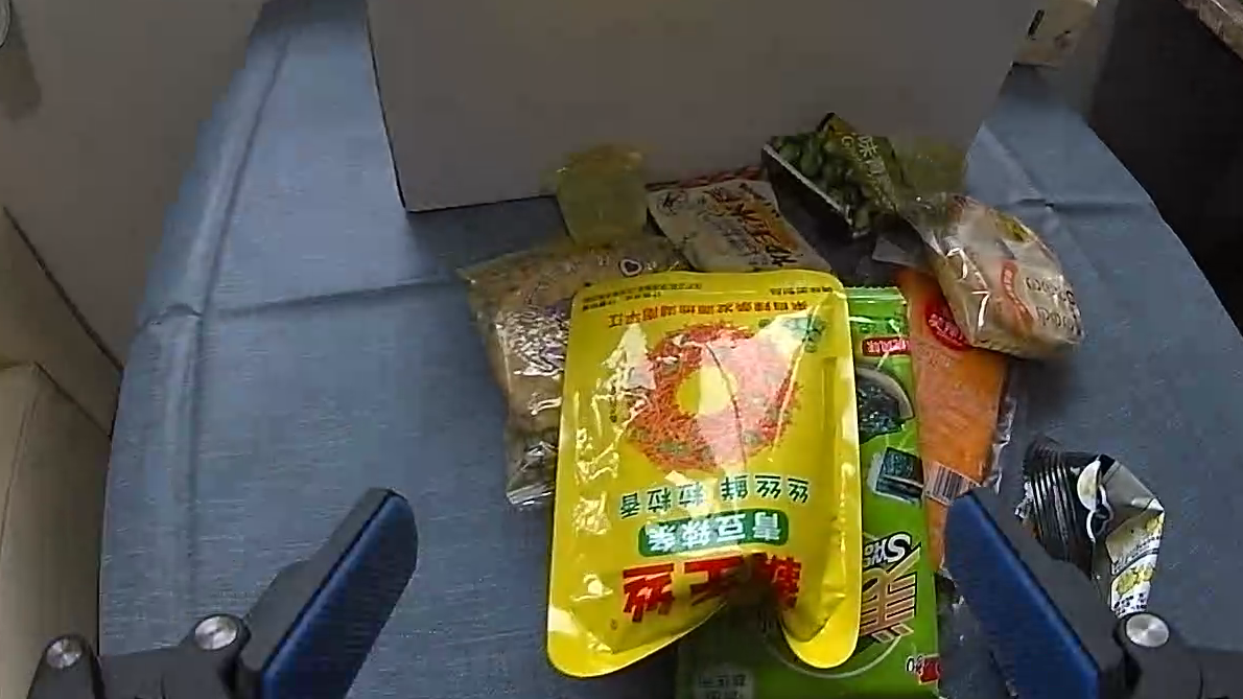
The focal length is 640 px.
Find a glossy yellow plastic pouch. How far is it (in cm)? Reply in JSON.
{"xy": [708, 473], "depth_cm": 15.6}
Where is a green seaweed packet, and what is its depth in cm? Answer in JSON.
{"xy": [874, 611], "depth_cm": 15.2}
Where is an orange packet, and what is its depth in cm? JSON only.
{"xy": [959, 411], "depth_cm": 21.5}
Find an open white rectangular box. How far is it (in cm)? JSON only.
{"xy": [677, 45], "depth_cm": 22.2}
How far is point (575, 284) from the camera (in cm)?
21.8
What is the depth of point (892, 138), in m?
0.296
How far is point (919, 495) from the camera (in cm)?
16.9
